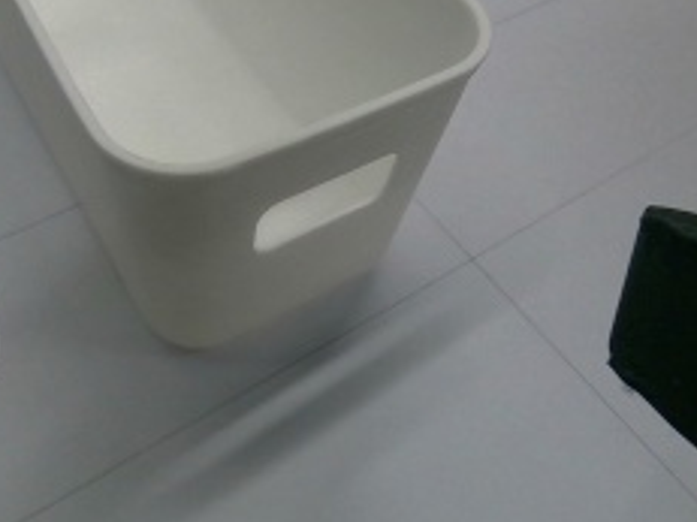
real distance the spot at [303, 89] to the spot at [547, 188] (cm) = 10.1
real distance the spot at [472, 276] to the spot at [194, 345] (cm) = 10.0
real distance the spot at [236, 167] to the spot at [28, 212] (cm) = 13.4
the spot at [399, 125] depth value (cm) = 15.1
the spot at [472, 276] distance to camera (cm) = 23.6
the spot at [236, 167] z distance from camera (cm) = 12.5
